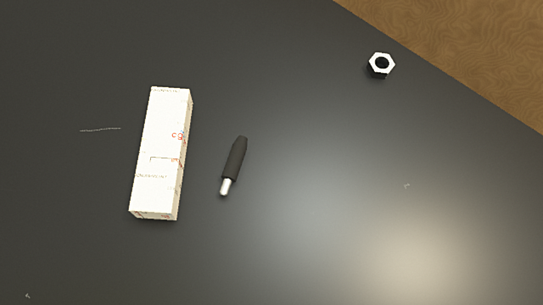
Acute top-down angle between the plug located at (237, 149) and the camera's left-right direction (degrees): 74
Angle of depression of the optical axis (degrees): 68
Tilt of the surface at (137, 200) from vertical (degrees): 90
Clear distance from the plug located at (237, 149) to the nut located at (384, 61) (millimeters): 102
